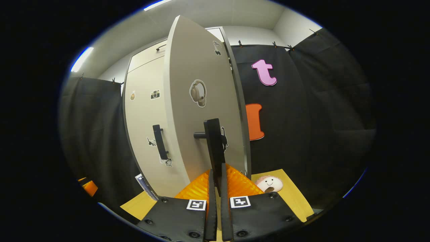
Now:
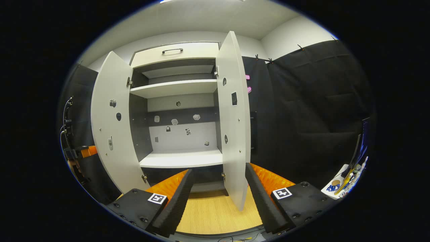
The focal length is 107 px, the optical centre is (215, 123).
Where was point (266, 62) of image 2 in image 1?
[286, 49]
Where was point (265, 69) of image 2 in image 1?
[287, 57]
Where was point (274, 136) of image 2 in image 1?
[307, 135]
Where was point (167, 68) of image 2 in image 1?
hidden
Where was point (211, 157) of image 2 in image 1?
hidden
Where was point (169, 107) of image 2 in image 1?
hidden
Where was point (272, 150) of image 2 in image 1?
[304, 152]
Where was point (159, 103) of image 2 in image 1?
hidden
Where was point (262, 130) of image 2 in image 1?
[293, 129]
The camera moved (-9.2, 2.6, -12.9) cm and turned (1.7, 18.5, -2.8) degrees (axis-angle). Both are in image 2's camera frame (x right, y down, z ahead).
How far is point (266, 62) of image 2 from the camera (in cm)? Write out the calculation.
Match in image 1: (286, 49)
Lens distortion: too large to triangulate
Estimated depth: about 107.1 cm
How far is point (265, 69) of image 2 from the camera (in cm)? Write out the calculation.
Match in image 1: (287, 57)
Lens distortion: too large to triangulate
Estimated depth: about 103.3 cm
